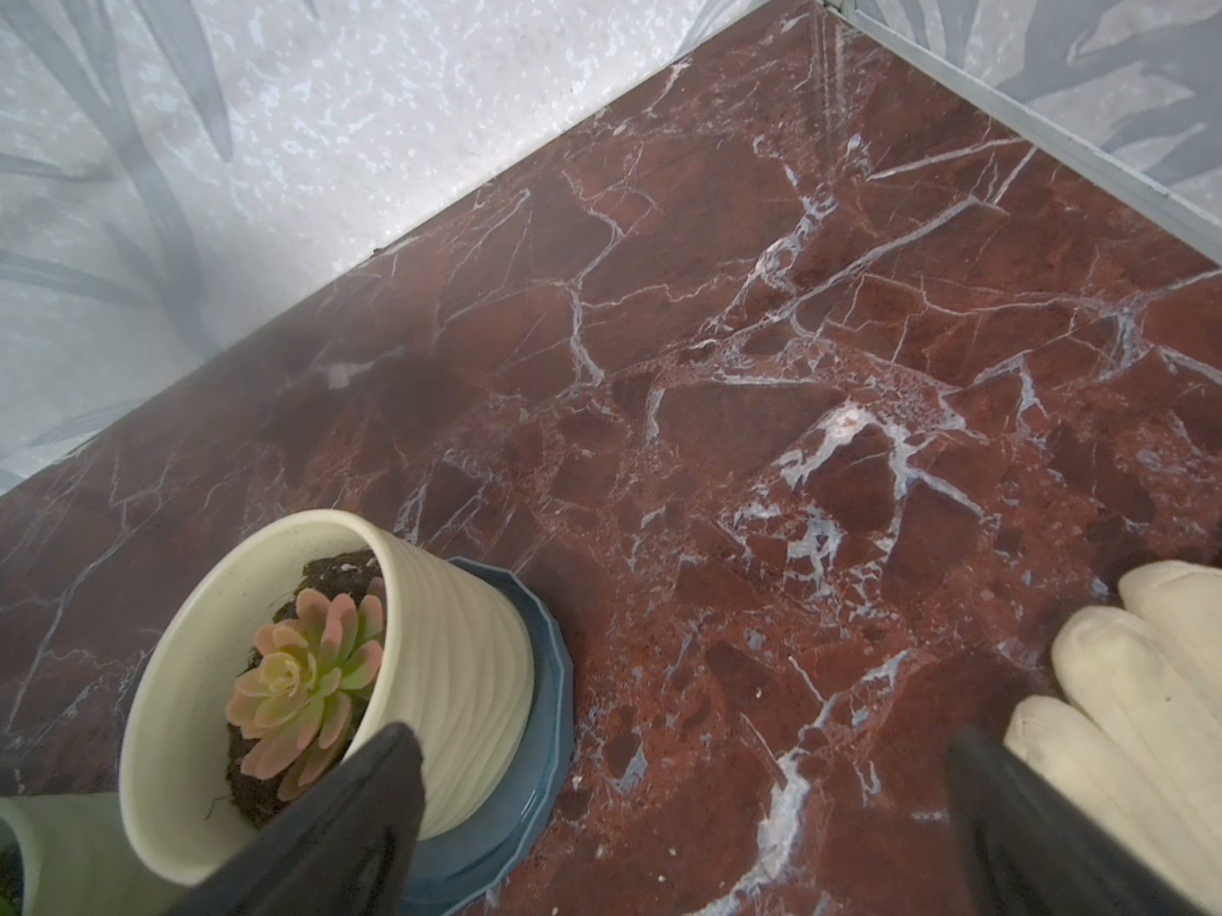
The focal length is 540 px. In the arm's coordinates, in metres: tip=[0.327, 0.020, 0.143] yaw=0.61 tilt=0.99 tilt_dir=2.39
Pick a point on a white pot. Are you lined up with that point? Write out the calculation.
White pot: pixel (455, 673)
Where the gripper would land, going straight down: (792, 752)
Gap right in the picture ≈ -0.103 m
Gap up in the picture ≈ 0.022 m
Picture right, in the arm's axes = (cos(yaw), sin(yaw)) = (cos(0.61), sin(0.61)) = (0.820, 0.573)
Picture up, in the arm's axes = (-sin(yaw), cos(yaw)) = (-0.573, 0.820)
Move = gap right × picture right + gap up × picture up = -0.103 × (0.820, 0.573) + 0.022 × (-0.573, 0.820) = (-0.097, -0.041) m
Target = tip + move = (0.327, 0.020) + (-0.097, -0.041) = (0.230, -0.021) m
Distance to move = √((-0.097)² + (-0.041)²) = 0.105 m
Lined up (within 0.02 m)? 0.105 ≥ 0.02, so no
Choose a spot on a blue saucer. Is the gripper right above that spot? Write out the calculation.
Blue saucer: pixel (460, 861)
Where the gripper would land, going straight down: (792, 752)
Gap right in the picture ≈ -0.136 m
Gap up in the picture ≈ -0.037 m
Picture right, in the arm's axes = (cos(yaw), sin(yaw)) = (cos(0.61), sin(0.61)) = (0.820, 0.573)
Picture up, in the arm's axes = (-sin(yaw), cos(yaw)) = (-0.573, 0.820)
Move = gap right × picture right + gap up × picture up = -0.136 × (0.820, 0.573) + (-0.037) × (-0.573, 0.820) = (-0.090, -0.108) m
Target = tip + move = (0.327, 0.020) + (-0.090, -0.108) = (0.237, -0.088) m
Distance to move = √((-0.090)² + (-0.108)²) = 0.141 m
Lined up (within 0.02 m)? 0.141 ≥ 0.02, so no
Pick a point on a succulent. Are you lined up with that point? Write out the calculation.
Succulent: pixel (294, 700)
Where the gripper would land, going straight down: (792, 752)
Gap right in the picture ≈ -0.144 m
Gap up in the picture ≈ 0.013 m
Picture right, in the arm's axes = (cos(yaw), sin(yaw)) = (cos(0.61), sin(0.61)) = (0.820, 0.573)
Picture up, in the arm's axes = (-sin(yaw), cos(yaw)) = (-0.573, 0.820)
Move = gap right × picture right + gap up × picture up = -0.144 × (0.820, 0.573) + 0.013 × (-0.573, 0.820) = (-0.126, -0.072) m
Target = tip + move = (0.327, 0.020) + (-0.126, -0.072) = (0.201, -0.052) m
Distance to move = √((-0.126)² + (-0.072)²) = 0.145 m
Lined up (within 0.02 m)? 0.145 ≥ 0.02, so no
